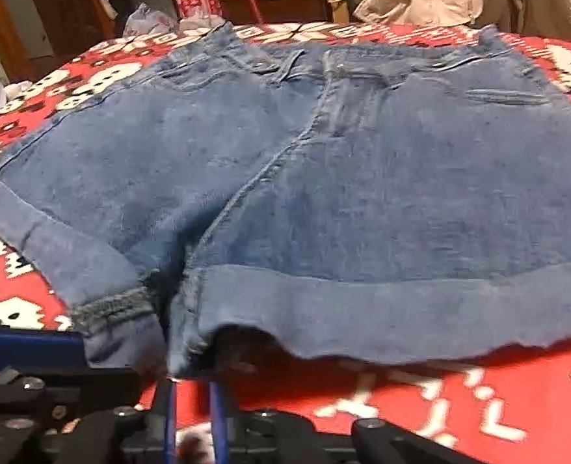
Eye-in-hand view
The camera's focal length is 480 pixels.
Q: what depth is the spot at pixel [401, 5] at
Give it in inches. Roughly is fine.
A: 37 in.
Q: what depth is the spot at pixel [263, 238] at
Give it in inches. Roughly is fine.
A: 9 in.
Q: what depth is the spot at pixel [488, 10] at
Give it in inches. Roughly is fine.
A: 34 in.
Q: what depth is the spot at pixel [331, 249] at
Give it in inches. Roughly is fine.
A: 9 in.
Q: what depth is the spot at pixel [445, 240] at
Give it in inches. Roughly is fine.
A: 9 in.
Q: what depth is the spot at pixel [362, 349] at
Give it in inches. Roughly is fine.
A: 7 in.
